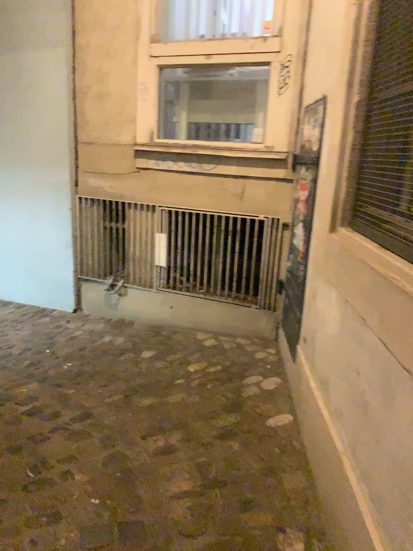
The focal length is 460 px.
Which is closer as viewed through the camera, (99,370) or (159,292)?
(99,370)

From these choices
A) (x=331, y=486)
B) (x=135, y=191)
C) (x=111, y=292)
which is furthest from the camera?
(x=111, y=292)

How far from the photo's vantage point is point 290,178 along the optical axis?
8.66 ft

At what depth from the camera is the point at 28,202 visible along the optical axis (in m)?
3.56

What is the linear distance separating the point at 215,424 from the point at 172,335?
1030mm

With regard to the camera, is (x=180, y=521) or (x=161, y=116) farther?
(x=161, y=116)

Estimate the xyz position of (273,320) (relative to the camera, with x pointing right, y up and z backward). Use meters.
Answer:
(0.45, -0.34, -3.01)

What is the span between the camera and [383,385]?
1.10 metres

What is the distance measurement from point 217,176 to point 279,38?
84cm

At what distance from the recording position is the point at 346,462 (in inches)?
53.0

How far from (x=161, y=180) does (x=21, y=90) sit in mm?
1334

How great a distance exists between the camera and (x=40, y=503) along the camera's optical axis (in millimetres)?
1592

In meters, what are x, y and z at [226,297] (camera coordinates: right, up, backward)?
(0.14, -0.18, -3.04)

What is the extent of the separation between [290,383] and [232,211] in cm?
111

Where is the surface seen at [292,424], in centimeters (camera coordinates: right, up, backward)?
(39, -70, -206)

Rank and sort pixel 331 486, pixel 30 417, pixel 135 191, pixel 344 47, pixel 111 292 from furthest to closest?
pixel 111 292
pixel 135 191
pixel 30 417
pixel 344 47
pixel 331 486

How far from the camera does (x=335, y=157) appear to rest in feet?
5.82

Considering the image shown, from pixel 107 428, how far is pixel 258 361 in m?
0.99

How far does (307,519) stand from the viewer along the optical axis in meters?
1.56

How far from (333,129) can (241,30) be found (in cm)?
130

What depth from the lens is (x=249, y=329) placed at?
3.00 meters

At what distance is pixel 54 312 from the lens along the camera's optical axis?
143 inches

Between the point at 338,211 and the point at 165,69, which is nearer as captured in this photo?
the point at 338,211
